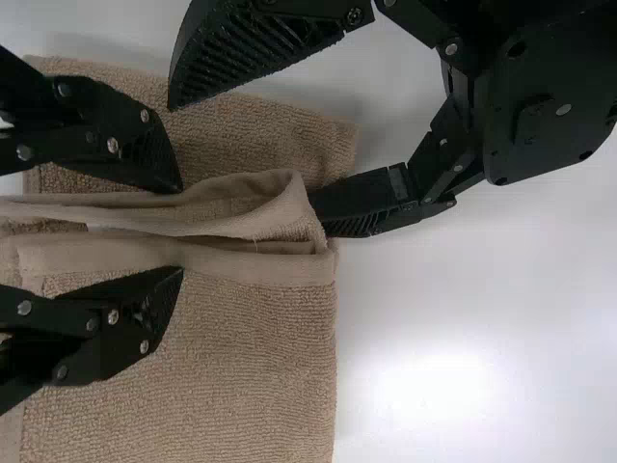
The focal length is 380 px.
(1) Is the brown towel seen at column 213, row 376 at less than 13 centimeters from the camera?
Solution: No
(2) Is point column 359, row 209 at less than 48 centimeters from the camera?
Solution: Yes
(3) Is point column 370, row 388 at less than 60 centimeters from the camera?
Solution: Yes
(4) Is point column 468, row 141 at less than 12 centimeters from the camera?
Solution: No
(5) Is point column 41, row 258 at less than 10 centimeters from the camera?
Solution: No
